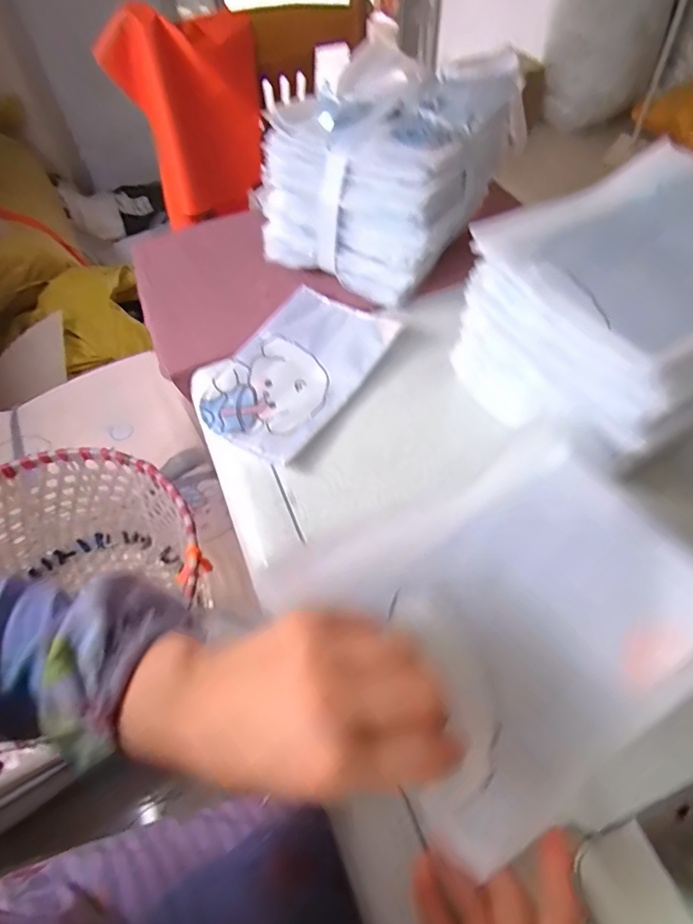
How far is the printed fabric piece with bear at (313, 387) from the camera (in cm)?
53.3
